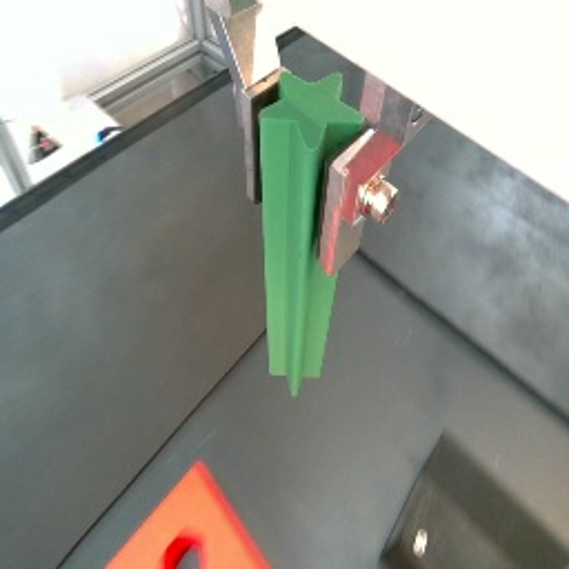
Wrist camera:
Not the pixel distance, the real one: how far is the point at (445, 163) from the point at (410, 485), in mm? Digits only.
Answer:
289
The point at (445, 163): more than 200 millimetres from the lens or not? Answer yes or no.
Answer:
yes
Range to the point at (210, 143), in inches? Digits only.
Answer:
15
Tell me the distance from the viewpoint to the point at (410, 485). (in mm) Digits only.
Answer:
347
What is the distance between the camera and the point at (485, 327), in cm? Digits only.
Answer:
41
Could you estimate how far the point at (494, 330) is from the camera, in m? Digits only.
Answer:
0.40
